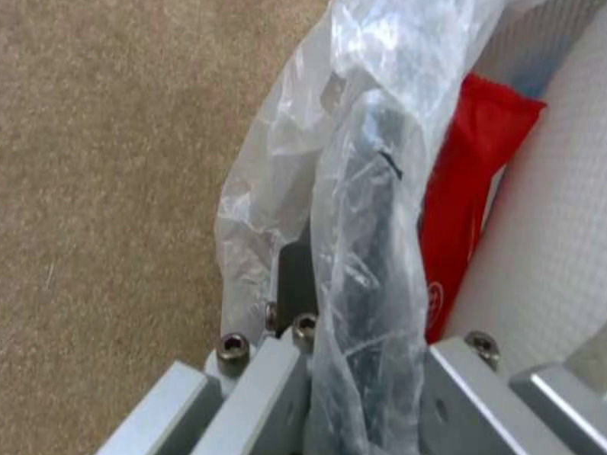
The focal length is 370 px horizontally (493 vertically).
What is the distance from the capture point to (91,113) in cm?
32.5

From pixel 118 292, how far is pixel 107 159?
0.090 m

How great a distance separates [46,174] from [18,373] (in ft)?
0.385

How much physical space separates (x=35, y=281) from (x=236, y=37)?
268mm

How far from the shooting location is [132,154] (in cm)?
32.9

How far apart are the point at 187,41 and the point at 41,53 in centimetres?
13.1

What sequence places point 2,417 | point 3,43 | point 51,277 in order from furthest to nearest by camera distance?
1. point 3,43
2. point 51,277
3. point 2,417

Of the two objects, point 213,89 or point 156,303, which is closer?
point 156,303

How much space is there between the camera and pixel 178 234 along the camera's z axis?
32.5 cm

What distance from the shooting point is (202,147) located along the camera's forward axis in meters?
0.359

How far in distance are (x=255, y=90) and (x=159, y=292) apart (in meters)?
0.192

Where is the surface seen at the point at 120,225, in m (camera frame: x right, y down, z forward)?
(-0.152, -0.001, 0.307)

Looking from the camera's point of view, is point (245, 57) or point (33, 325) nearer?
point (33, 325)

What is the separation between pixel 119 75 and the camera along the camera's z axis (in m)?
0.347

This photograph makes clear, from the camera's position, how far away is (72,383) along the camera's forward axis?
262mm

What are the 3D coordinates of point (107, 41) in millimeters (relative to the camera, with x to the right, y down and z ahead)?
(-186, -132, 352)

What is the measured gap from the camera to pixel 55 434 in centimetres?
25.0

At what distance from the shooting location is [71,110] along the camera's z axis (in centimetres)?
31.9

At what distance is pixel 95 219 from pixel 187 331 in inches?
3.99

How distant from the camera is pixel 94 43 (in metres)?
0.347

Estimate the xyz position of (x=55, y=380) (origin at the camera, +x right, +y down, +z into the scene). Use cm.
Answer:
(-17.6, 8.2, 25.8)

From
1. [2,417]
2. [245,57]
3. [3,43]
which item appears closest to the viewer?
[2,417]

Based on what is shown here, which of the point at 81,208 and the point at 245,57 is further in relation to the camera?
the point at 245,57
